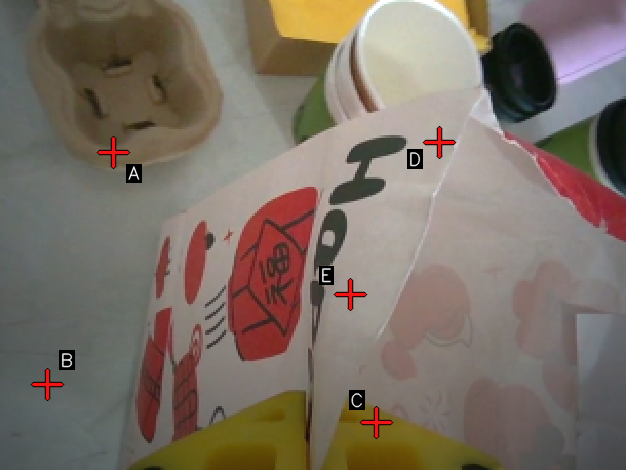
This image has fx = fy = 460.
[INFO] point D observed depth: 8 cm
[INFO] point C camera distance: 8 cm
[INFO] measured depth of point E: 8 cm
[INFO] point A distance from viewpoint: 28 cm
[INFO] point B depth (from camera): 30 cm
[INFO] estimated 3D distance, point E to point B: 30 cm
